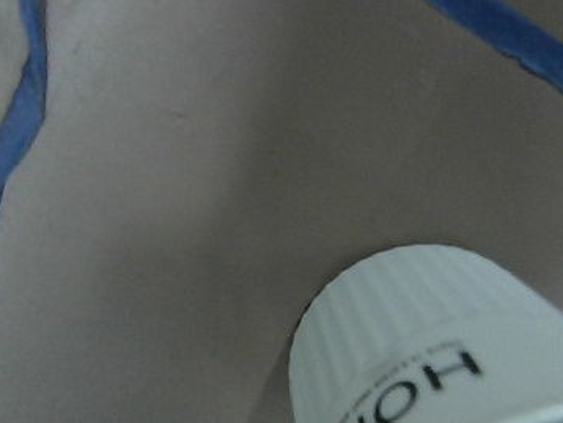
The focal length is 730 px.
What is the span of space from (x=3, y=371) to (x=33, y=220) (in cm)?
4.7

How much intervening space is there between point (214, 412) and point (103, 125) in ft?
0.31

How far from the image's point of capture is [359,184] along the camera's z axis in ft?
0.65

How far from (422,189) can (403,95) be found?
2.7cm

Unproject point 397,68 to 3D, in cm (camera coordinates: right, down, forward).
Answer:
(2.9, -3.6, 18.7)

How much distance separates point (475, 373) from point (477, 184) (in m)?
0.08

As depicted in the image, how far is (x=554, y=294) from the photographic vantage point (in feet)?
0.73

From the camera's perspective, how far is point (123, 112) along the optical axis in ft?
0.59

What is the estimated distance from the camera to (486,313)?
157 millimetres

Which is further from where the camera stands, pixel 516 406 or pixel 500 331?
pixel 500 331

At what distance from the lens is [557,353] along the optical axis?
14.2 cm

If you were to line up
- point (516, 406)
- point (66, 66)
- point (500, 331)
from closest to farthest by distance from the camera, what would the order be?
point (516, 406) → point (500, 331) → point (66, 66)

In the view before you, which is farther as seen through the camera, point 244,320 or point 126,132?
point 244,320

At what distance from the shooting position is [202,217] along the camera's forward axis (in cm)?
19.3

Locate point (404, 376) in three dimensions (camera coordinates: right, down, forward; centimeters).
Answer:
(2.5, 3.3, 14.6)

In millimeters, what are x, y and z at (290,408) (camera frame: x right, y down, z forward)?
(3, 60, 221)

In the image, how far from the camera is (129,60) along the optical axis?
6.91 inches

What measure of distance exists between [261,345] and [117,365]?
0.04 m

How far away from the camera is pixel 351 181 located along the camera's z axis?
0.645 feet

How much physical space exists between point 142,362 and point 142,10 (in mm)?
97

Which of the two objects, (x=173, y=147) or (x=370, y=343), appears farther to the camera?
(x=173, y=147)

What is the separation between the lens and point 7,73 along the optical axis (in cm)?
17.2

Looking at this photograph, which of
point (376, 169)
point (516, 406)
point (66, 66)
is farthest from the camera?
point (376, 169)
